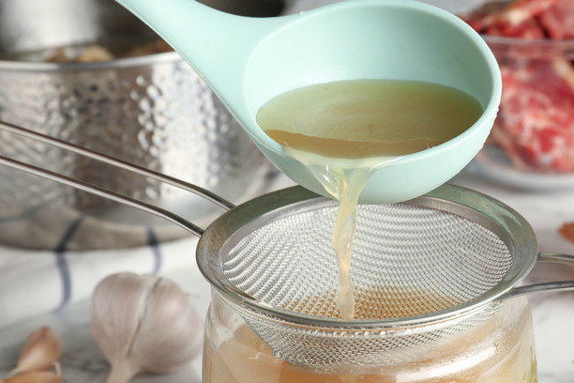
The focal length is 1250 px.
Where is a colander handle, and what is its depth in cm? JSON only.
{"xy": [565, 283], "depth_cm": 49.2}
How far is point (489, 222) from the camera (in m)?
0.559
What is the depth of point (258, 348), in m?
0.508
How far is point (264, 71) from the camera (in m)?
0.531
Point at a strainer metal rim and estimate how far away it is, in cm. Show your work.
Position in the image: (309, 201)
Edges: (196, 257), (536, 246)
Apparent size = sqrt((536 - 196)**2 + (257 - 246)**2) = 340 px
True size ~ 14.6 cm
Depth = focal length * true size / apparent size = 1250 * 14.6 / 340 = 53.7 cm
